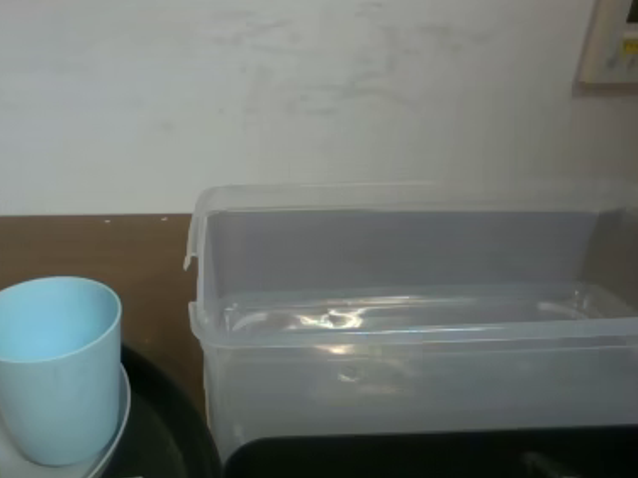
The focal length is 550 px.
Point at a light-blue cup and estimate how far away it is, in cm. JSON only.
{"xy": [44, 327], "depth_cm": 31.9}
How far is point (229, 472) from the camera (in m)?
0.27
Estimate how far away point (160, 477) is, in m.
0.30
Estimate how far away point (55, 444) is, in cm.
28.9
